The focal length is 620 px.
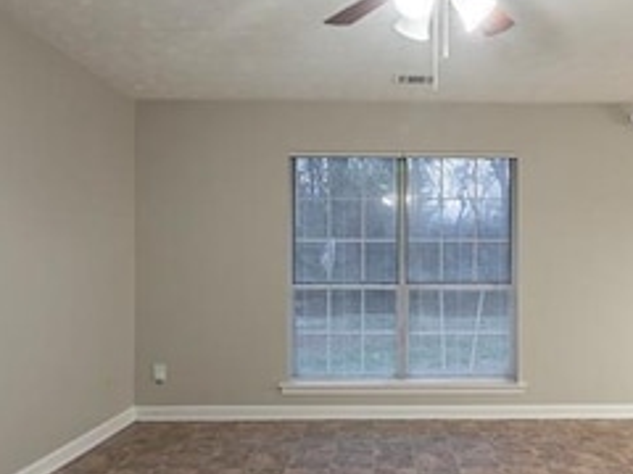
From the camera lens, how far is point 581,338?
4.69 meters

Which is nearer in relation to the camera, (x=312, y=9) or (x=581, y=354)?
(x=312, y=9)

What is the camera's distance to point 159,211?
5.21 meters

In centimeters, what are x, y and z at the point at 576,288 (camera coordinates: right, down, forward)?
(213, 43, 474)

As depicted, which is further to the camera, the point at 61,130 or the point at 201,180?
the point at 201,180

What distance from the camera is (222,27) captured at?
12.0 feet

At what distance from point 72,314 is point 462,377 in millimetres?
2910

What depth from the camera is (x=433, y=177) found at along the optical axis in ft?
16.7

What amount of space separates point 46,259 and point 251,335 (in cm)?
166

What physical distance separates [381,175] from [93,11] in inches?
94.3

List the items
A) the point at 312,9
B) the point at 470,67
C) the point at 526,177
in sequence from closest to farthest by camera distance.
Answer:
the point at 312,9
the point at 470,67
the point at 526,177

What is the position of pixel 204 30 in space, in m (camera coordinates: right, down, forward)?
(-0.56, -1.09, 3.70)

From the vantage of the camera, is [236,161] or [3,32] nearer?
[3,32]

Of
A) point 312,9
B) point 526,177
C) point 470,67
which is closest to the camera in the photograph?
point 312,9

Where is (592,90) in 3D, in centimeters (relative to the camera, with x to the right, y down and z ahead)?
(207, -106, 450)

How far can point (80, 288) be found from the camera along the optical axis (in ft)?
14.2

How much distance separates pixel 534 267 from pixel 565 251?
11.4 inches

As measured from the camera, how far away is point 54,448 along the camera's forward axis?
3863mm

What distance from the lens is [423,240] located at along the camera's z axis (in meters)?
5.07

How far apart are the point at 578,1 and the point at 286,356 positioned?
3.24 metres

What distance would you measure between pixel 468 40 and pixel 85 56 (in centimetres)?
235

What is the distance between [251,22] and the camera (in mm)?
3554

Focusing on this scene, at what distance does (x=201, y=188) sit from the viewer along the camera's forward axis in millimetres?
5184
